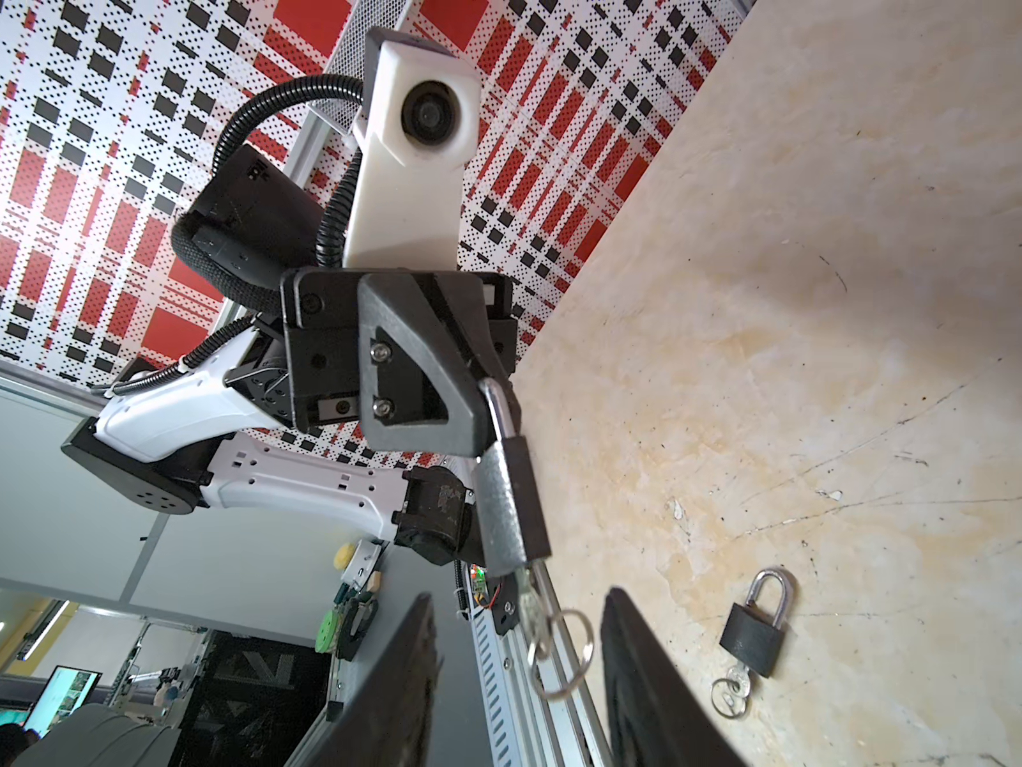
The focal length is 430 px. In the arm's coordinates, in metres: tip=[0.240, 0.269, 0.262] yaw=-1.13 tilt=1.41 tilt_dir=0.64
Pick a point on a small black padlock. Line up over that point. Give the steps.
Small black padlock: pixel (754, 635)
Going straight down, the gripper lands at: (929, 761)
Error right in the picture ≈ -0.054 m
Error up in the picture ≈ 0.064 m
Picture right, in the arm's axes = (cos(yaw), sin(yaw)) = (cos(-1.13), sin(-1.13)) = (0.427, -0.904)
Picture up, in the arm's axes = (-sin(yaw), cos(yaw)) = (0.904, 0.427)
Move = error right · picture right + error up · picture up = -0.054 · (0.427, -0.904) + 0.064 · (0.904, 0.427) = (0.035, 0.076) m
New position = tip + move = (0.240, 0.269) + (0.035, 0.076) = (0.275, 0.345) m
Distance to move = √(0.035² + 0.076²) = 0.084 m
Lined up before the move (within 0.02 m)? 0.084 ≥ 0.02, so no
